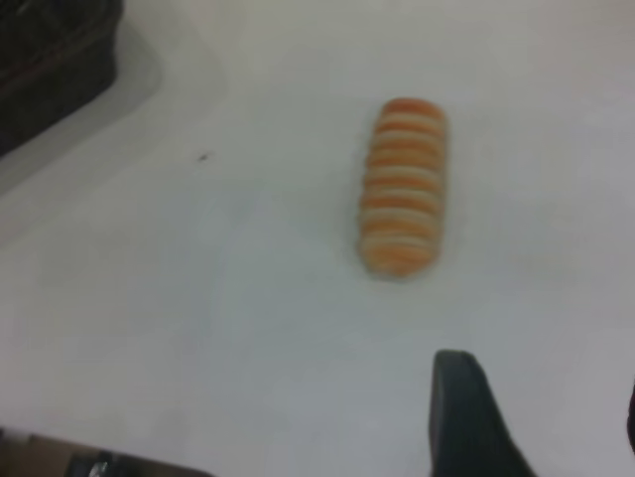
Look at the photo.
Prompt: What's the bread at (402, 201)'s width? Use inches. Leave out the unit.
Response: 2.3

